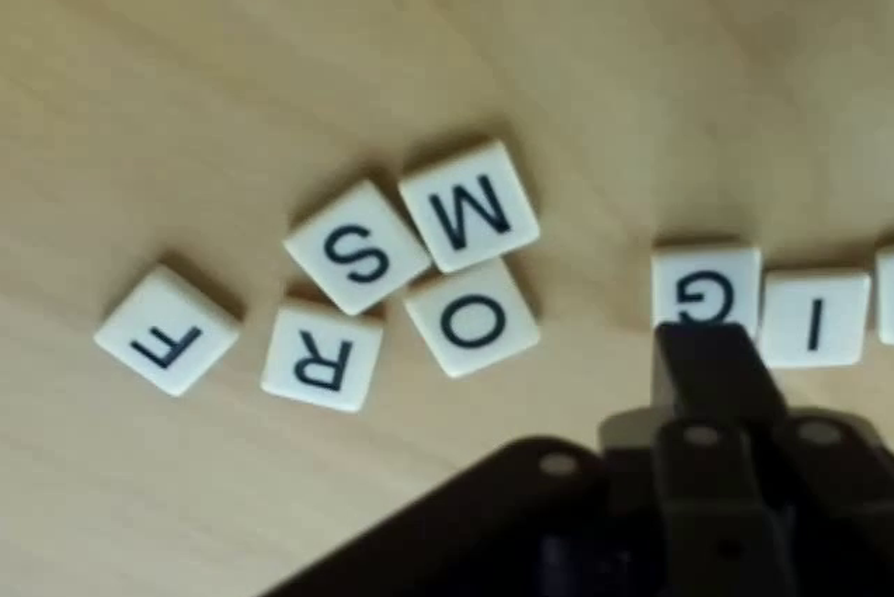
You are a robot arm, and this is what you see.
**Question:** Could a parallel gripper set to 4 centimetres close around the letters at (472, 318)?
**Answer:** yes

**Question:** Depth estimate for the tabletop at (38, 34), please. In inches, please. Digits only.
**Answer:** 6.2

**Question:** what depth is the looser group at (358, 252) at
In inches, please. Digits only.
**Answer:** 6.8

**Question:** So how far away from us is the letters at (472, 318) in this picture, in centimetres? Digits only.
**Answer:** 17.8

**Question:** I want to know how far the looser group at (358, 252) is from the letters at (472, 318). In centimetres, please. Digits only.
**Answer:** 2.3

